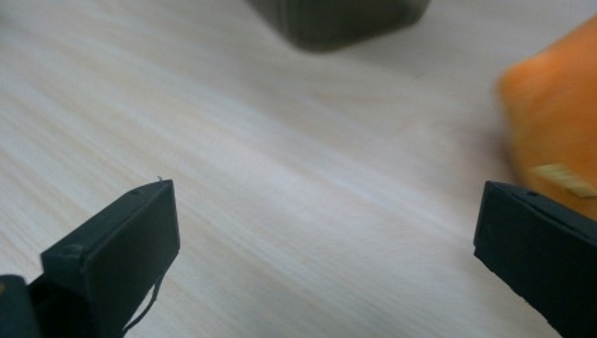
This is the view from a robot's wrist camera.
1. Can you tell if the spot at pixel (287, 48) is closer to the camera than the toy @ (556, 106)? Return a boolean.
false
